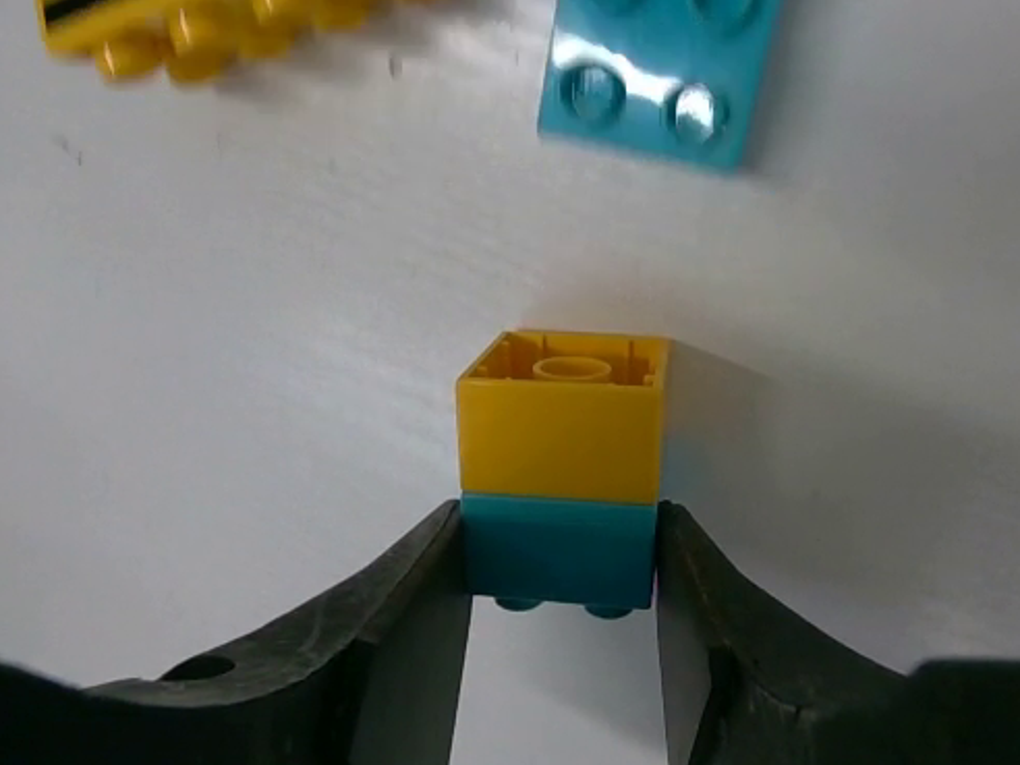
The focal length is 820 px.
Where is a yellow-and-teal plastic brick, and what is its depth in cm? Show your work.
Position in the image: (560, 411)
Endpoints: (459, 407), (664, 422)
Apparent size = √((664 − 459)² + (422 − 407)²) = 206 px
Physical size ≈ 3.1 cm
Depth = focal length × physical size ÷ apparent size = 820 × 3.1 ÷ 206 = 12.3 cm
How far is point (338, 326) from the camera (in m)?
0.16
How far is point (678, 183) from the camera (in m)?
0.14
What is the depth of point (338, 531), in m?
0.18
